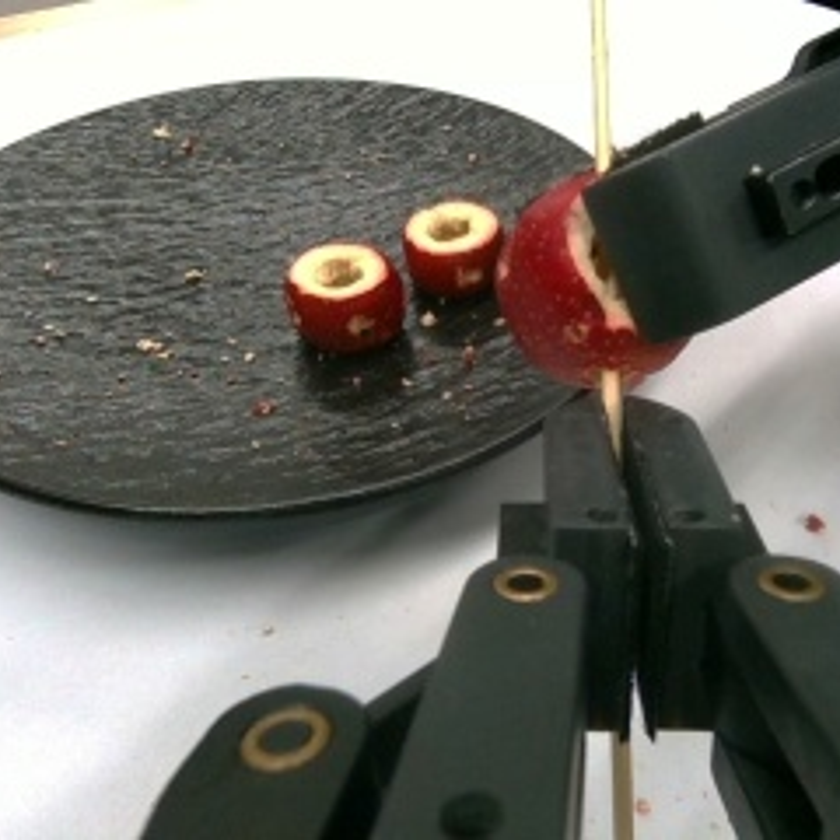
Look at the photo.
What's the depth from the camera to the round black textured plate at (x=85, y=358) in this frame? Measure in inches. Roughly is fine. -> 8
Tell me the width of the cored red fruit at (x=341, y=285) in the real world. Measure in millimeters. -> 30
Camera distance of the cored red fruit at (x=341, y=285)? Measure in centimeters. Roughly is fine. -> 20
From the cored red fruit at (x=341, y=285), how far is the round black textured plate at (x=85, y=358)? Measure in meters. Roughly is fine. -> 0.07
